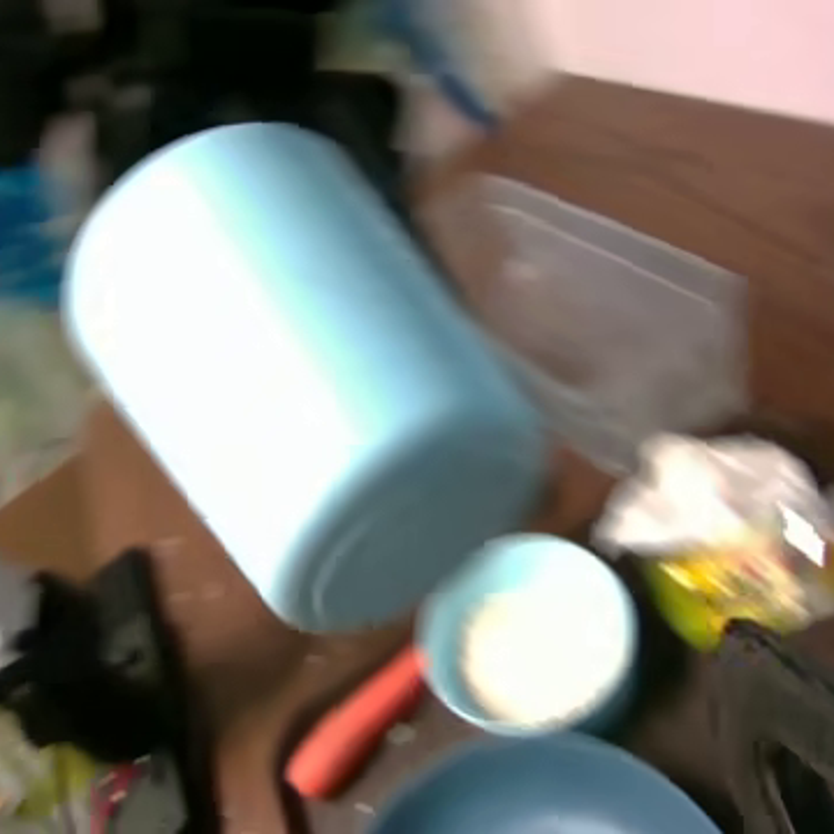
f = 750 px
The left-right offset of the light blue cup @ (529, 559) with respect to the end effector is 121 mm to the right.
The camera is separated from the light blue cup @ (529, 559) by 464 mm.
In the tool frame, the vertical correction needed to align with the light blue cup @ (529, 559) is 204 mm down.
